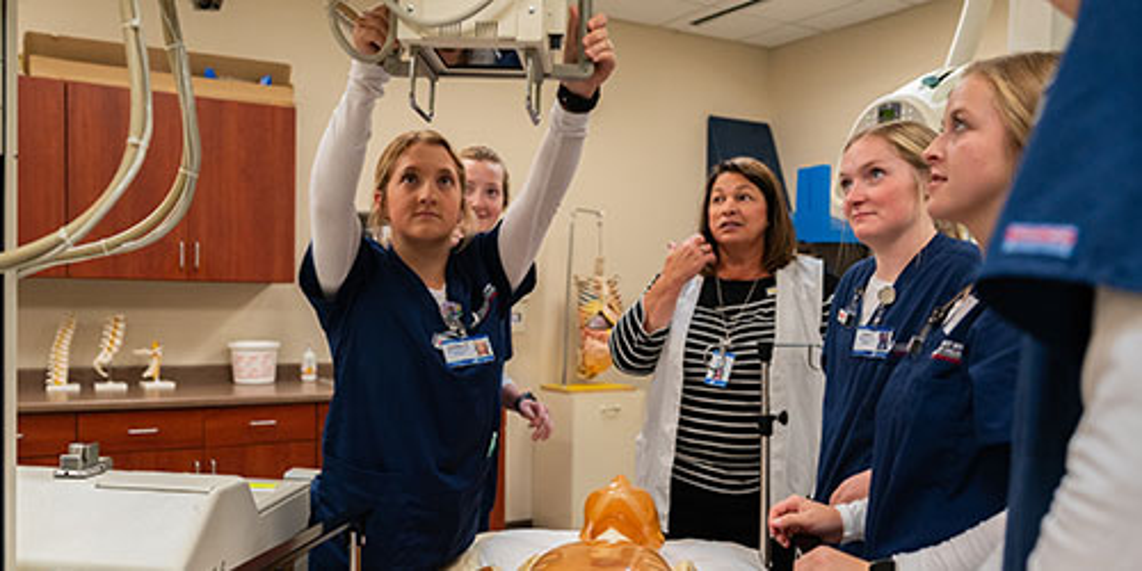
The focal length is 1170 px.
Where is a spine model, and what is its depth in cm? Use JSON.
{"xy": [60, 352], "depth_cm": 362.3}
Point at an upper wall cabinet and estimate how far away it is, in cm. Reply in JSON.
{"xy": [222, 190], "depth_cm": 372.1}
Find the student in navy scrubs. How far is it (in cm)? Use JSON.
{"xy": [882, 291], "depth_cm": 225.9}
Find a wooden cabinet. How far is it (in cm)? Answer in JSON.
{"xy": [181, 439], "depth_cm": 346.7}
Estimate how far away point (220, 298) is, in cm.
399.6
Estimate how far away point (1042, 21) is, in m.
2.07
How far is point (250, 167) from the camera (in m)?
3.76
